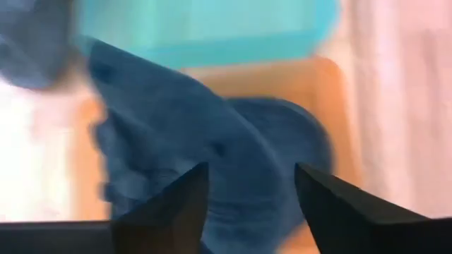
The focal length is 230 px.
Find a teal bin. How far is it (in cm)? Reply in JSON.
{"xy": [184, 34], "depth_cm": 28.4}
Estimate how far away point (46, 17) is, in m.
0.269
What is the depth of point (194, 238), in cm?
8.0
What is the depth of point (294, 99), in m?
0.250
